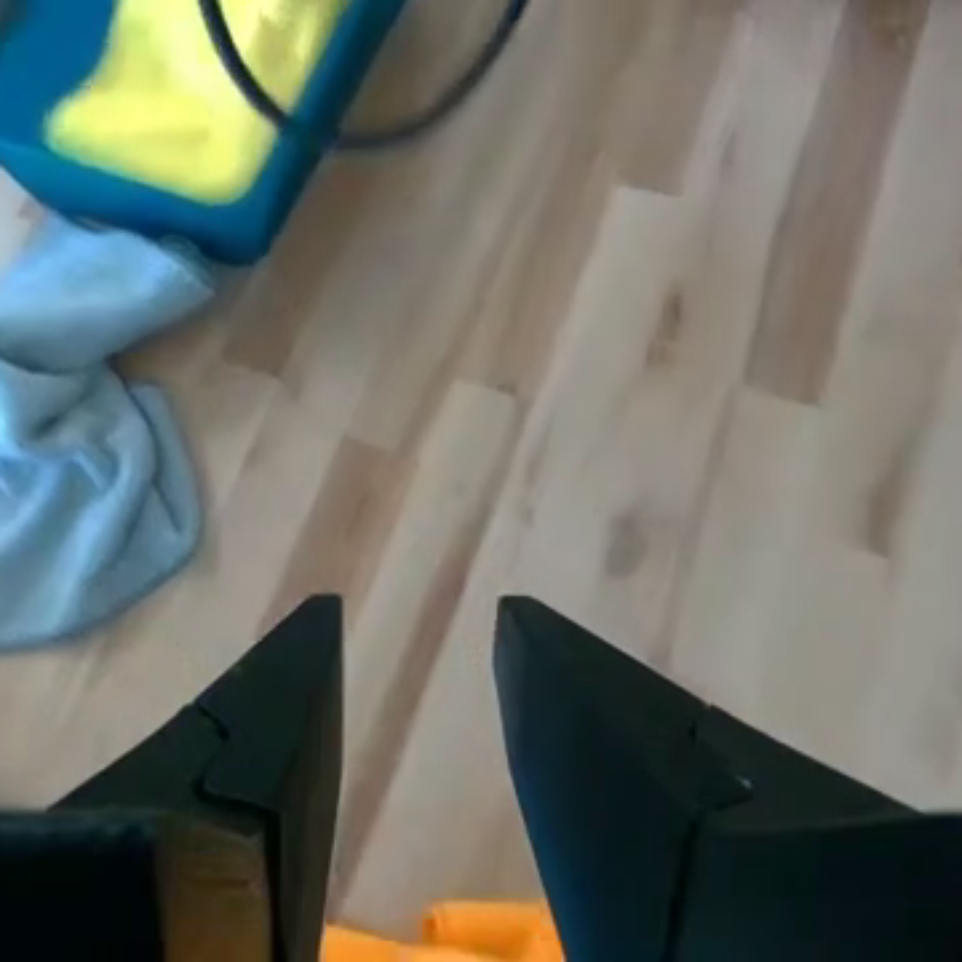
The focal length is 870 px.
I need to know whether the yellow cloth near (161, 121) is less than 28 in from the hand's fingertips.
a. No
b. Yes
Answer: b
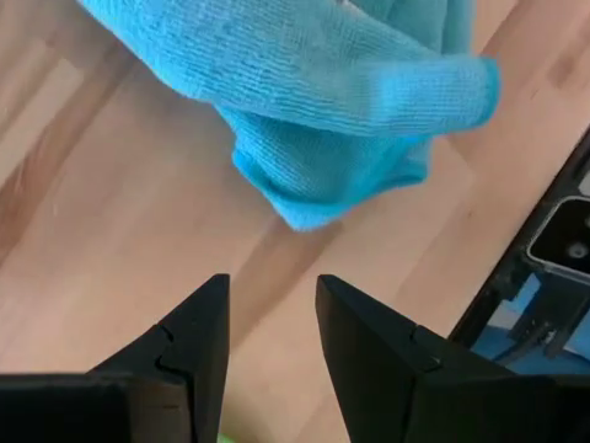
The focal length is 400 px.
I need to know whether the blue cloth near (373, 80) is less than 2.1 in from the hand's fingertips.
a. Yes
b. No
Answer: b
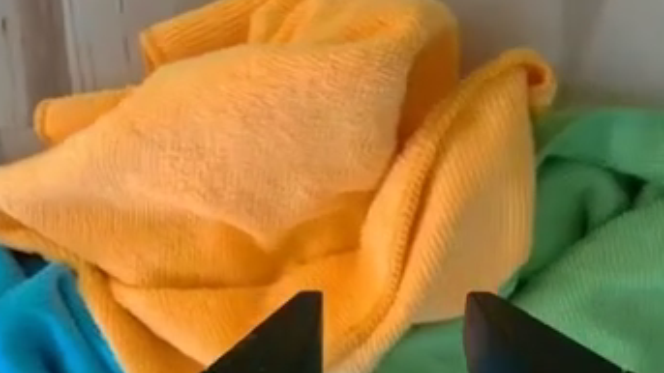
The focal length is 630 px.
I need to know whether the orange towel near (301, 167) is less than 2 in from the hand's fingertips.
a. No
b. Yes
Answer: a
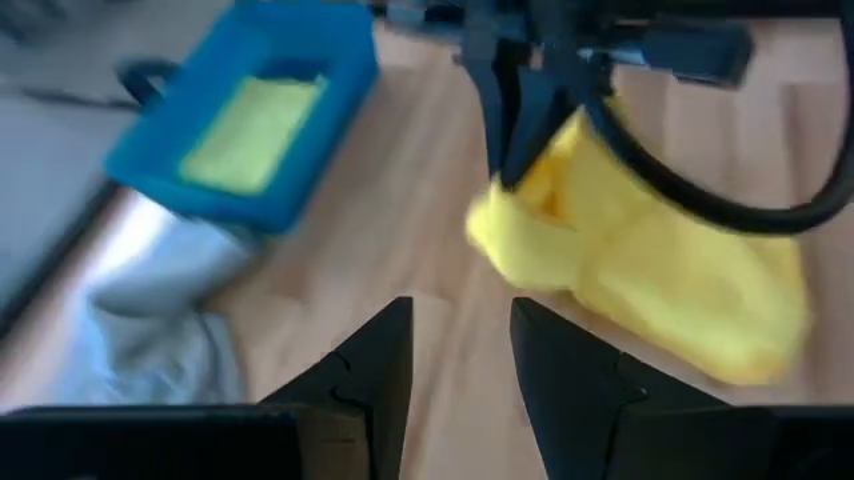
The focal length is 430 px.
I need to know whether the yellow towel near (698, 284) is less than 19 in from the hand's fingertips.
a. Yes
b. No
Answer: a
